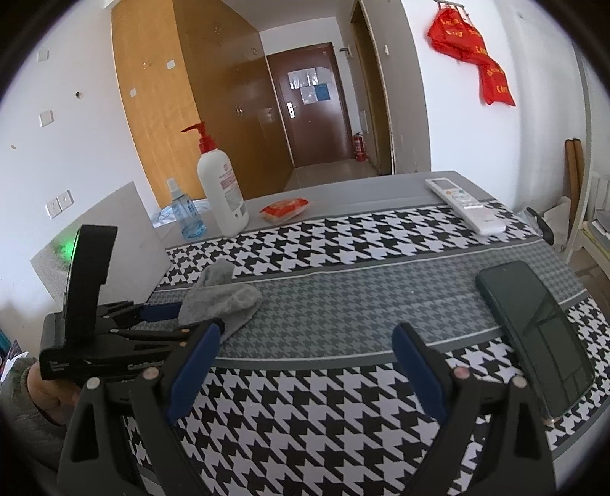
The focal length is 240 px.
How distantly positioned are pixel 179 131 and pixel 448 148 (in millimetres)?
1606

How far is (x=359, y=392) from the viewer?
14.1cm

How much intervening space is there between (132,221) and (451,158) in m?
1.417

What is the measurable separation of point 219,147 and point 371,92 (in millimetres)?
1796

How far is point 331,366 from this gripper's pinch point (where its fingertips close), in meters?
0.059

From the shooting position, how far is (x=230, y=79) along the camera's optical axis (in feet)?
4.946

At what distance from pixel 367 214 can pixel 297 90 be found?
364.0cm

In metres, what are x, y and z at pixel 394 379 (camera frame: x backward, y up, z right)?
(-0.142, -0.085, 0.064)

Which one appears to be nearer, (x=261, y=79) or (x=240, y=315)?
(x=240, y=315)

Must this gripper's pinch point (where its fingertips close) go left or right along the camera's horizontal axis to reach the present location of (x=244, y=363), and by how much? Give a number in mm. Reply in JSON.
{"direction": "left", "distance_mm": 53}

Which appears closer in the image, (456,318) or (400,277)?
(456,318)

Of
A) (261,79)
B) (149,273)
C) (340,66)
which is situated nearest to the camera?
(149,273)

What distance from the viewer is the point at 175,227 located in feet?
1.664

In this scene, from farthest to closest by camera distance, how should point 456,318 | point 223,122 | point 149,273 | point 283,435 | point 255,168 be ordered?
1. point 255,168
2. point 223,122
3. point 149,273
4. point 456,318
5. point 283,435

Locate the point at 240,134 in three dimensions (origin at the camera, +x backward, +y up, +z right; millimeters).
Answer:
(-1710, 1046, -544)

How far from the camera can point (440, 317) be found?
17.1cm

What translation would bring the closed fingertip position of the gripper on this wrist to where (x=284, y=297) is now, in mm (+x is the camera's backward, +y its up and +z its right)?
(-108, -2, -22)

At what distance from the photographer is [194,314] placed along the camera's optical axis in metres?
0.218

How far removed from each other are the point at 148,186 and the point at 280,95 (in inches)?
106.64

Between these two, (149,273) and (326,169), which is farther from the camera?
(326,169)

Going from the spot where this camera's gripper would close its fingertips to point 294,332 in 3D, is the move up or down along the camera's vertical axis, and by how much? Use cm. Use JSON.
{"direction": "down", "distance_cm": 2.8}

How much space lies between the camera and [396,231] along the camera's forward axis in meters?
0.287

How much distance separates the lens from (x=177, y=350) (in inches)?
3.24

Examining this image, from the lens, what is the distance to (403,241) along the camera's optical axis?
268 mm

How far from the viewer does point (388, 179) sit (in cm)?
44.5

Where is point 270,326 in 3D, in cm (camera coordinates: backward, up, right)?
(-20.9, -6.2, -3.2)

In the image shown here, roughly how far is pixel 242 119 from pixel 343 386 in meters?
2.171
